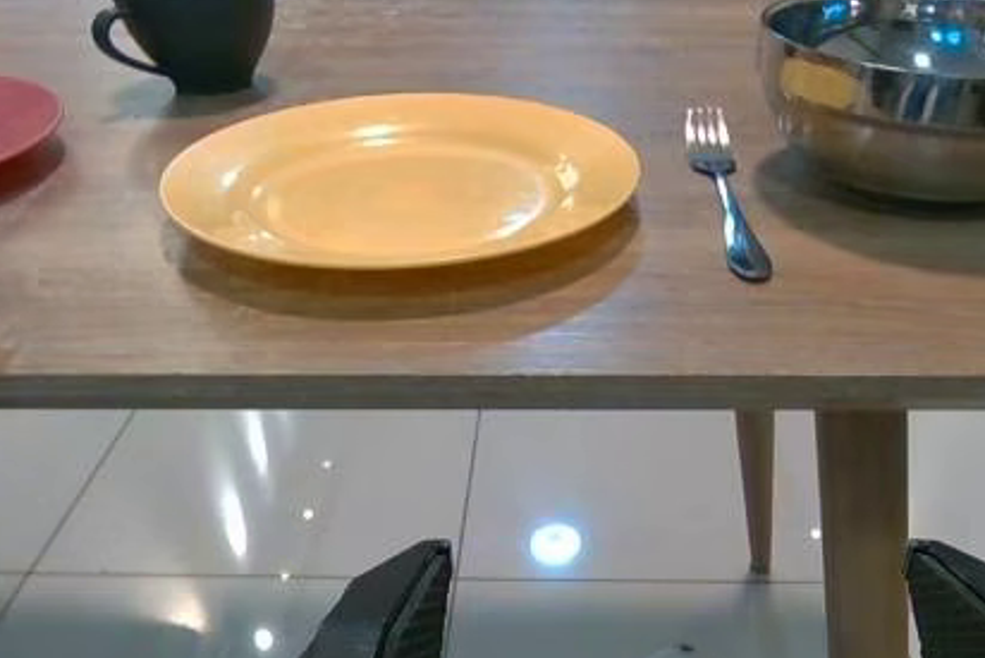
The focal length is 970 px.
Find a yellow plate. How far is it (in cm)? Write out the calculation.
Position in the image: (412, 178)
Opposite edges: (161, 195), (638, 167)
Size in the image = sqrt((638 - 161)**2 + (195 - 167)**2) = 478 px
Physical size ~ 20.0 cm
Depth = focal length * physical size / size in the image = 970 * 20.0 / 478 = 40.6 cm
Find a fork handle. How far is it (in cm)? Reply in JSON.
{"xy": [747, 254], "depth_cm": 38.3}
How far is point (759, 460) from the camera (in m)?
1.074
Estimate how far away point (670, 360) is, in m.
0.329
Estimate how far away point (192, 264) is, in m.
0.385
